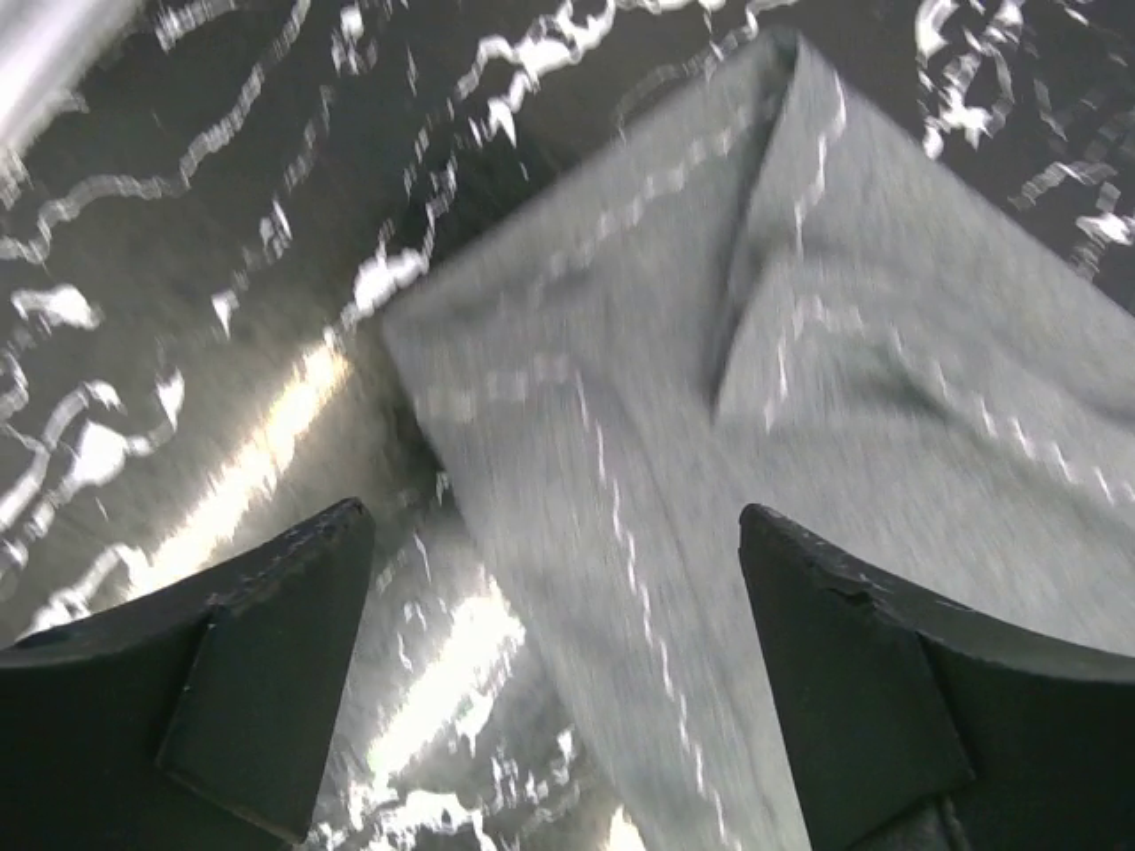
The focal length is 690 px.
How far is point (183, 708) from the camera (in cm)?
7.3
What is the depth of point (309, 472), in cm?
23.8
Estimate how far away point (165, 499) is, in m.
0.23
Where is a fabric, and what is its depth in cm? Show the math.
Position in the image: (767, 309)
Opposite edges: (515, 602), (1069, 271)
Apparent span = √((1069 − 515)² + (602 − 271)²) = 645 px
Physical span ≈ 24.5 cm
Depth = focal length × physical span ÷ apparent span = 690 × 24.5 ÷ 645 = 26.2 cm
